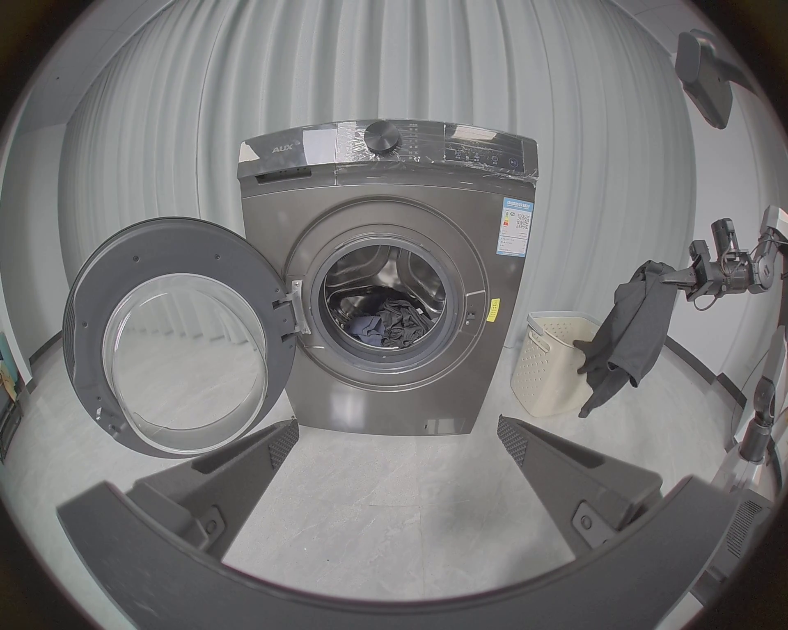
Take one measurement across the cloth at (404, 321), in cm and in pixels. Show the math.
True size ≈ 14.0 cm
Opposite edges: (384, 325), (428, 317)
Apparent size = √((428 - 384)² + (325 - 317)²) = 45 px
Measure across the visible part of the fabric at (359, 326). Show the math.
True size ≈ 11.9 cm
Opposite edges: (347, 323), (383, 332)
Apparent size = √((383 - 347)² + (332 - 323)²) = 37 px
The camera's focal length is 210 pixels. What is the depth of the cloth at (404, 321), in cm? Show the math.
Distance = focal length · true size / apparent size = 210 · 14.0 / 45 = 65.3 cm
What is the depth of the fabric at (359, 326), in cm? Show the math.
Distance = focal length · true size / apparent size = 210 · 11.9 / 37 = 67.5 cm
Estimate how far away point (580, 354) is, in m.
0.545
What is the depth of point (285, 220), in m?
0.368
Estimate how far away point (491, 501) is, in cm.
44.0
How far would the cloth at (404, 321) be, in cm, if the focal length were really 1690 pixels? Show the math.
Distance = focal length · true size / apparent size = 1690 · 14.0 / 45 = 525.8 cm
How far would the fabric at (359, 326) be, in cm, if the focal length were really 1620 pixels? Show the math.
Distance = focal length · true size / apparent size = 1620 · 11.9 / 37 = 521.0 cm
